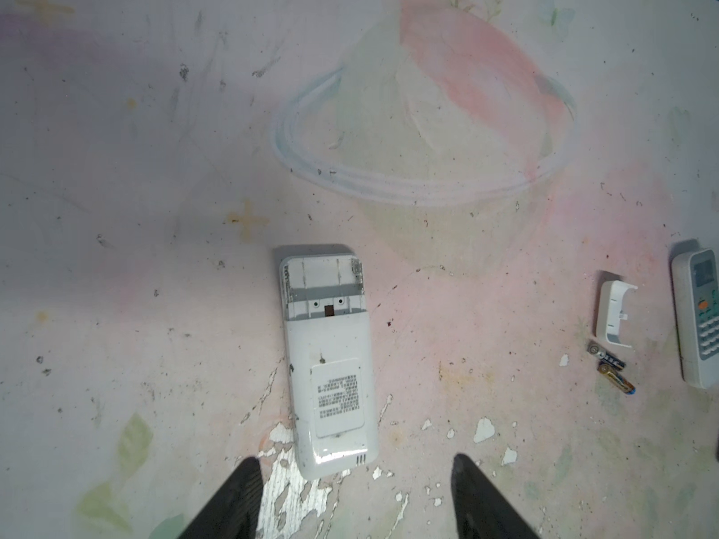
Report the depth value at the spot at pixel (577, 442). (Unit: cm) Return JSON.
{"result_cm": 27.3}

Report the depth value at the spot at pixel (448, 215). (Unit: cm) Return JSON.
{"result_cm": 24.0}

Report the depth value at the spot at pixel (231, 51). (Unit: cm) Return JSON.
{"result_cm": 19.4}

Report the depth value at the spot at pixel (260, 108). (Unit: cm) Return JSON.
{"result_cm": 19.7}

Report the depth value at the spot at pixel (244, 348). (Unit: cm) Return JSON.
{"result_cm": 18.4}

